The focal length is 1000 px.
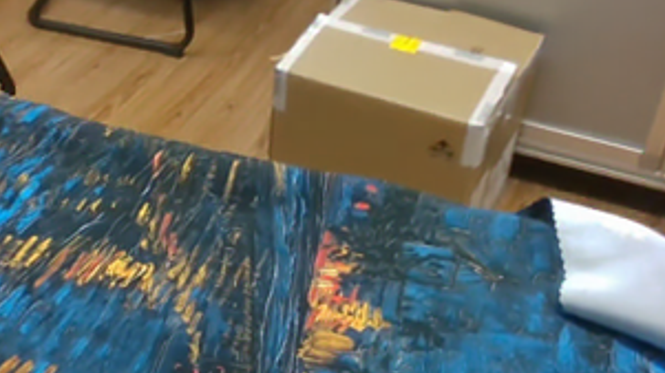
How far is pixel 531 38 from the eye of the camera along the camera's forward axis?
211.1 centimetres

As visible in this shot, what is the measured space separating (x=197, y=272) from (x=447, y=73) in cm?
130.3

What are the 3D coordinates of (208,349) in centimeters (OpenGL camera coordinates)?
(-8.0, -10.7, -64.7)

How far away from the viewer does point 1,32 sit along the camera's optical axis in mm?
2854

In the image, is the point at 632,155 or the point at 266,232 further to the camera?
the point at 632,155

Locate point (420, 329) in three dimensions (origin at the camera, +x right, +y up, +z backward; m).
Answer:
(0.059, -0.096, -0.683)

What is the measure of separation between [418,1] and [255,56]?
726 millimetres

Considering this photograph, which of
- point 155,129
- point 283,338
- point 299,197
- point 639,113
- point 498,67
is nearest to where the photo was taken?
point 283,338

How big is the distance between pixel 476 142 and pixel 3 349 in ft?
4.280

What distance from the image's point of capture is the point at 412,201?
2.617 feet

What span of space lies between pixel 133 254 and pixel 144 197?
6.9cm

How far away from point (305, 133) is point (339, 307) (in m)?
1.289

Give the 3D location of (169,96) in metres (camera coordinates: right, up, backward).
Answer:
(-0.433, 0.243, -2.634)

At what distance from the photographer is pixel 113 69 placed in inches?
107.16

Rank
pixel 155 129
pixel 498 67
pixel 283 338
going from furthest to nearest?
pixel 155 129 → pixel 498 67 → pixel 283 338

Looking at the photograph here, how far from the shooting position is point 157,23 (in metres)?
2.967

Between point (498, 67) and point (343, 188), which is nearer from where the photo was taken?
point (343, 188)

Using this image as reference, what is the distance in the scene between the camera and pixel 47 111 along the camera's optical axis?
0.859 meters

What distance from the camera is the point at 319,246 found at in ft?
2.438

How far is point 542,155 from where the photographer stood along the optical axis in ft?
7.571

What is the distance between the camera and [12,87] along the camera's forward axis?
5.896ft

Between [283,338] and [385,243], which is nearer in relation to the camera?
[283,338]

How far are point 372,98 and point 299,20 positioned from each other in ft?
4.091
